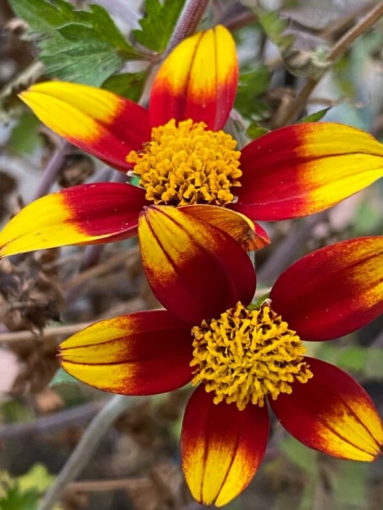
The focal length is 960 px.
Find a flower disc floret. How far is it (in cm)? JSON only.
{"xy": [248, 356], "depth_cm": 9.9}
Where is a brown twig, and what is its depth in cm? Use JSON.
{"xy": [109, 485], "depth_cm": 15.4}
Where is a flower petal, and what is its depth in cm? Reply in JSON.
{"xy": [130, 353], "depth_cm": 9.9}
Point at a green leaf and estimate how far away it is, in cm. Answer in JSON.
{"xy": [252, 93], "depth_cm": 12.6}
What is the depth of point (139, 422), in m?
0.16
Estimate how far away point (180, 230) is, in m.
0.09
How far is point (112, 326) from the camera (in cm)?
9.7
